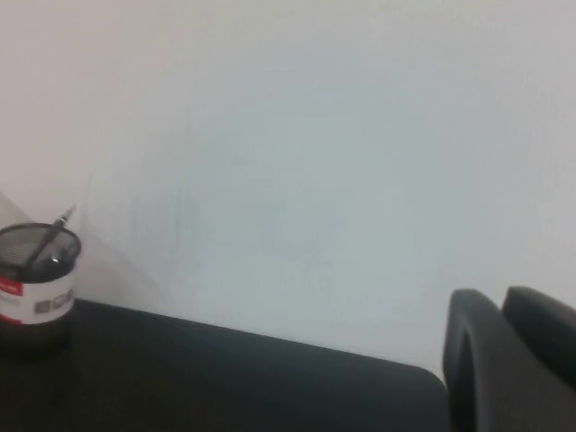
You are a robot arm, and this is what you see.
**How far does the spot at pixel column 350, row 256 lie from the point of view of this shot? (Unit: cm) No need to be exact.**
63

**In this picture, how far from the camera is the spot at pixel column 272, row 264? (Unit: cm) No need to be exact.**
64

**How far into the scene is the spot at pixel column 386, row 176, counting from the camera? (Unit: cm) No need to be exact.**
59

